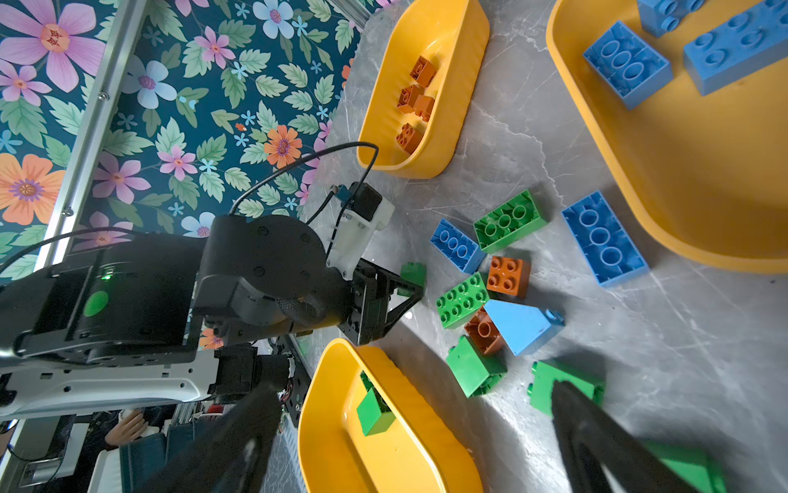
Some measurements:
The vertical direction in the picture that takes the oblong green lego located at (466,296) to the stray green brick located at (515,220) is up.
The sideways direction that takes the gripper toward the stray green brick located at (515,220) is right.
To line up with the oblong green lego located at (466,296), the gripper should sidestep right.
